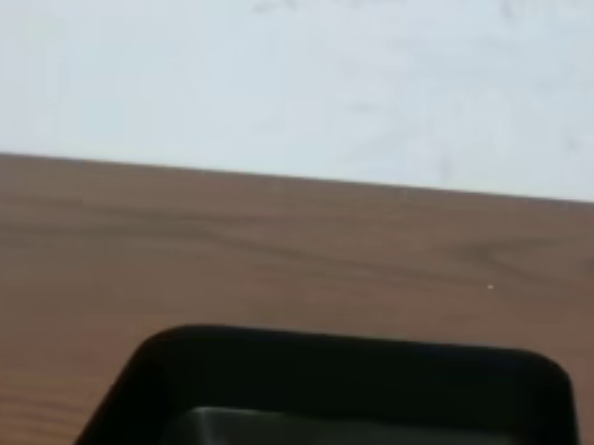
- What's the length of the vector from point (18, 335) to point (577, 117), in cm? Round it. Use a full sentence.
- Point (18, 335) and point (577, 117) are 38 cm apart.
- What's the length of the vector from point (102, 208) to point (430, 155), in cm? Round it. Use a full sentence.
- Point (102, 208) and point (430, 155) are 23 cm apart.
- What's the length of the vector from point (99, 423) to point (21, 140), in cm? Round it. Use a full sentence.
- Point (99, 423) and point (21, 140) are 40 cm apart.
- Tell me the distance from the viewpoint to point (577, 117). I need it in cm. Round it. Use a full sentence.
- Point (577, 117) lies at roughly 55 cm from the camera.
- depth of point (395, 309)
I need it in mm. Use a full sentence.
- The camera sees point (395, 309) at a depth of 459 mm.
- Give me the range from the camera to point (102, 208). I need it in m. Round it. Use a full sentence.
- Point (102, 208) is at a depth of 0.59 m.
